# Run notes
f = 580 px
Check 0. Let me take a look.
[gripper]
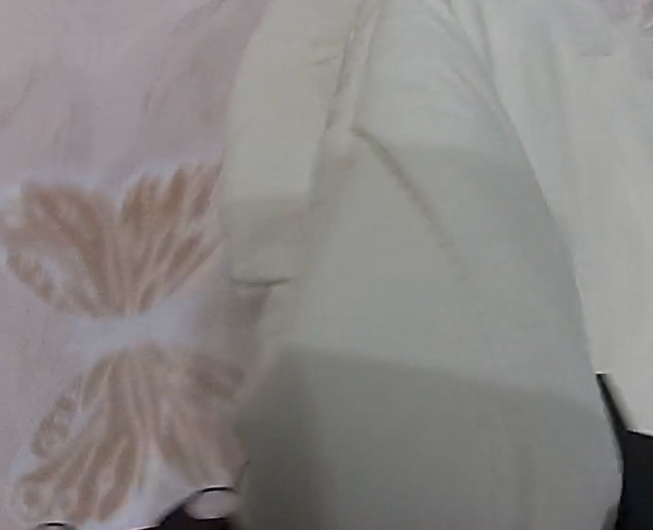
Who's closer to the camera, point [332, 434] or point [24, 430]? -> point [332, 434]
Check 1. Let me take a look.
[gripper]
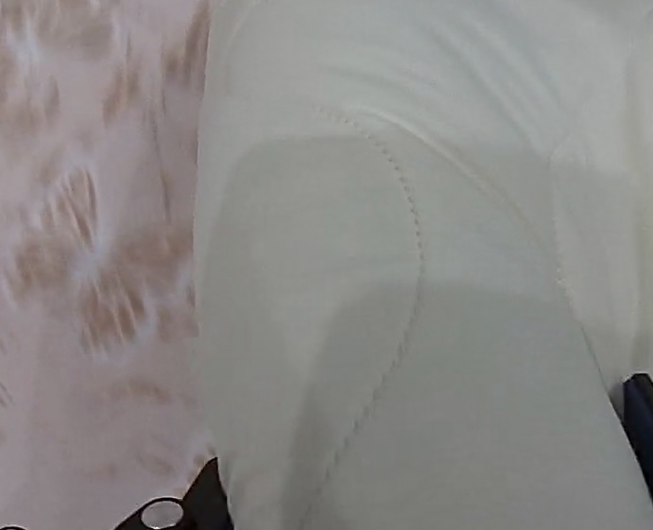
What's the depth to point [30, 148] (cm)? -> 30.0 centimeters
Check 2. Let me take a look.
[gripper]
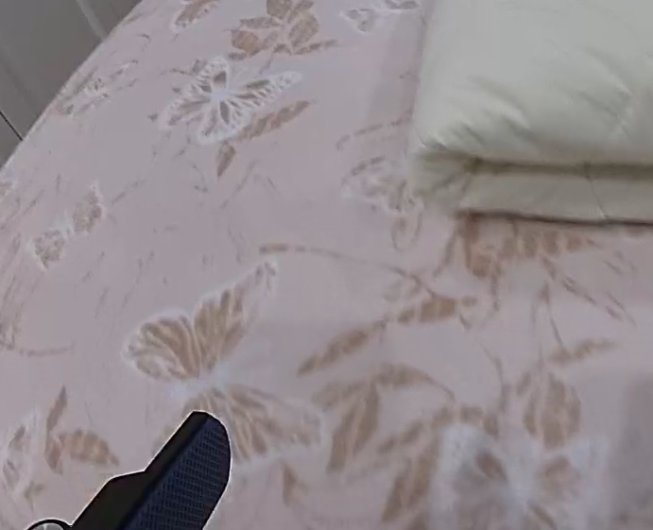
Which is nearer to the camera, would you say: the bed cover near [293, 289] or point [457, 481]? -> point [457, 481]
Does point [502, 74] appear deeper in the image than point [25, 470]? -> no
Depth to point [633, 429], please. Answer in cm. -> 21.2 centimeters
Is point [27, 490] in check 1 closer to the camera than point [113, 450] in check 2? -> yes
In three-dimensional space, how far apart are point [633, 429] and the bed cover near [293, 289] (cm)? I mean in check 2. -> 18.5 centimeters
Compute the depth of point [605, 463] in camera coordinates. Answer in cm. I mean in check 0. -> 8.2 centimeters
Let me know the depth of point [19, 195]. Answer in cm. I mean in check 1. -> 28.8 centimeters
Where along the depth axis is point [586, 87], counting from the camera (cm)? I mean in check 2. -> 21.9 centimeters
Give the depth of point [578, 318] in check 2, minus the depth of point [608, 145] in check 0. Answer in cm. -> 6.0 centimeters
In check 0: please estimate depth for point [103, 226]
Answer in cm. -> 17.9 centimeters
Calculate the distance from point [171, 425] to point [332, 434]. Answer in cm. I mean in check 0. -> 10.0 centimeters
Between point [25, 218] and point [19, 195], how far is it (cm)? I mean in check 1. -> 1.6 centimeters
